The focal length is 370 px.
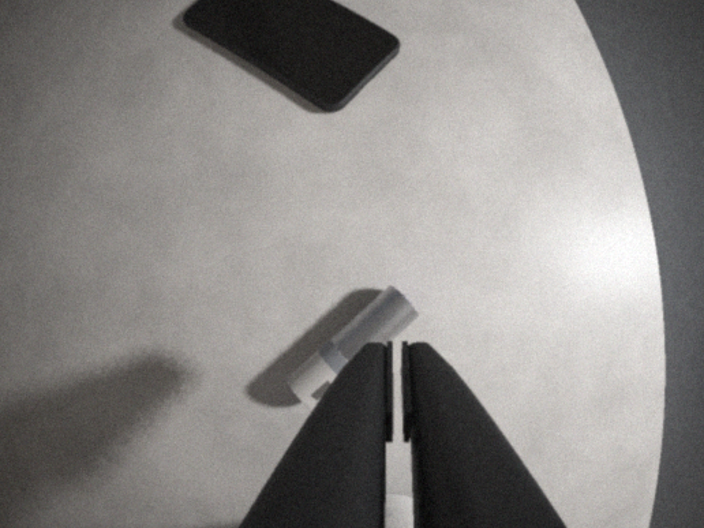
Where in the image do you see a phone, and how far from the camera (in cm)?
(294, 34), 19.1 cm

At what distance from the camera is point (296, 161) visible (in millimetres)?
194

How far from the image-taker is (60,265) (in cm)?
18.7

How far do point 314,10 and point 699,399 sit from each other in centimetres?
168.8

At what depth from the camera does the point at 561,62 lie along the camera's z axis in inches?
8.01

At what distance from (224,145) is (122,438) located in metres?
0.189

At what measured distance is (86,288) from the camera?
0.613 ft

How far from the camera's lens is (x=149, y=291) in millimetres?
188

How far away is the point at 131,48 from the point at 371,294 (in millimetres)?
240

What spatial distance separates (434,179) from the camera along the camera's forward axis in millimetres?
195

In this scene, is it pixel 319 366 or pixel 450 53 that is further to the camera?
pixel 450 53

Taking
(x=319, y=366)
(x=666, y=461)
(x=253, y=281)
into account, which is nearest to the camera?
(x=319, y=366)

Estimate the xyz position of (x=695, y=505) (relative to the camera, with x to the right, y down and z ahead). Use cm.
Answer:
(154.4, 108.9, 86.2)

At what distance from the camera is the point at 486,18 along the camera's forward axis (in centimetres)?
20.4

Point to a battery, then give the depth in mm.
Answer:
(343, 345), 168 mm

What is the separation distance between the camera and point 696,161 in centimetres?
96.6

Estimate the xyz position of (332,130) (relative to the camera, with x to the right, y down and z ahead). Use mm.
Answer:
(-12, -74, 196)

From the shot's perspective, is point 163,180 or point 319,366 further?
point 163,180

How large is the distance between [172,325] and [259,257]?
6.4 centimetres
